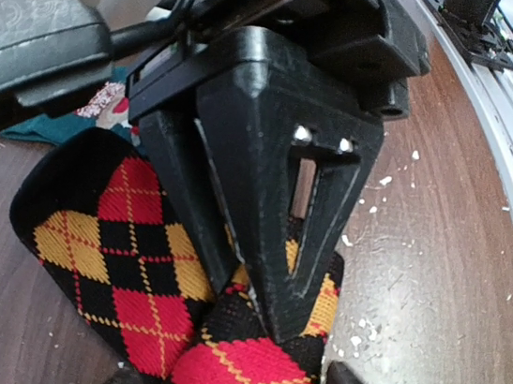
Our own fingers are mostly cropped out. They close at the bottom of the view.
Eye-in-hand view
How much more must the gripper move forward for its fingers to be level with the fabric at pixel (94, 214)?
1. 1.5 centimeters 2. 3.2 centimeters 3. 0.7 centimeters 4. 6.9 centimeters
4.

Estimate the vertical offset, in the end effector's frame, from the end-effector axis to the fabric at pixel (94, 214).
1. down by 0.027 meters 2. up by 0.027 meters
2.

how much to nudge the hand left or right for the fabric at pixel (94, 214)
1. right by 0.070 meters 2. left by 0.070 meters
2.

